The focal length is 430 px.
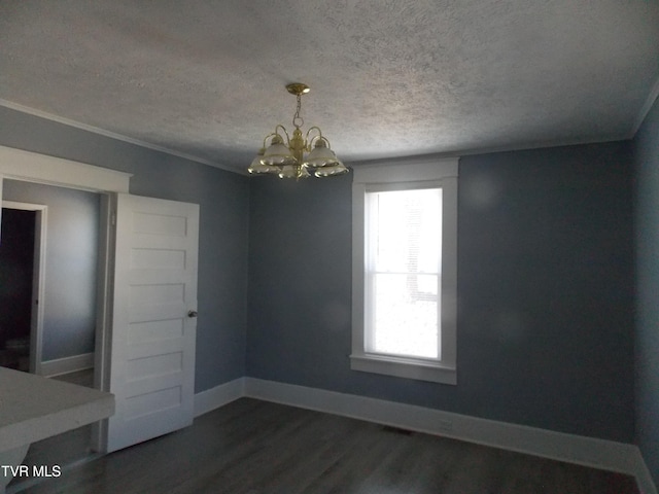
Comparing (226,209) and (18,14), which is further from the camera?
(226,209)

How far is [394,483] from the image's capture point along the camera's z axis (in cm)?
299

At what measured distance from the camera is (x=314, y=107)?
9.02ft

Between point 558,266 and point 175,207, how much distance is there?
10.8 ft

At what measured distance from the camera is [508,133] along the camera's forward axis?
327 cm

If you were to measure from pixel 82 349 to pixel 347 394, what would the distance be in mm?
3961

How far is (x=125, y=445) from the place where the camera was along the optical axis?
3.42 m

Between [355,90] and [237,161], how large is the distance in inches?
84.8

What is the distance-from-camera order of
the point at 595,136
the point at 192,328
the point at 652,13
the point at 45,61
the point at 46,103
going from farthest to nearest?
the point at 192,328 → the point at 595,136 → the point at 46,103 → the point at 45,61 → the point at 652,13

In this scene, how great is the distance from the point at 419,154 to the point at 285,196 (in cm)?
155

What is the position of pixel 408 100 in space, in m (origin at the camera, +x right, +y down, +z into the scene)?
(0.48, -0.90, 2.61)

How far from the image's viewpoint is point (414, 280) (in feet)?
13.3

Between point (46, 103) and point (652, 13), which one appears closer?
point (652, 13)

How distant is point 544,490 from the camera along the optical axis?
9.50 ft

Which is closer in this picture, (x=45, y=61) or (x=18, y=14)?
(x=18, y=14)

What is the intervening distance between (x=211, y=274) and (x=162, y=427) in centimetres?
149

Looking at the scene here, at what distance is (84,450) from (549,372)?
3.78 m

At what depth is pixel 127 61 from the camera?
2.14 meters

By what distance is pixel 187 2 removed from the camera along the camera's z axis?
5.37 ft

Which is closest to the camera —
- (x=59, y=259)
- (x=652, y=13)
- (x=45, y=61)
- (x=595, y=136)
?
(x=652, y=13)

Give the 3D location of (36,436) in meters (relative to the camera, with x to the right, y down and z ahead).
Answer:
(-0.58, 0.38, 0.84)

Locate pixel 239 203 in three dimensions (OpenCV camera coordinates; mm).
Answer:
(-1016, -494, 4801)

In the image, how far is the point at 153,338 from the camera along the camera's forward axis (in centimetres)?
365
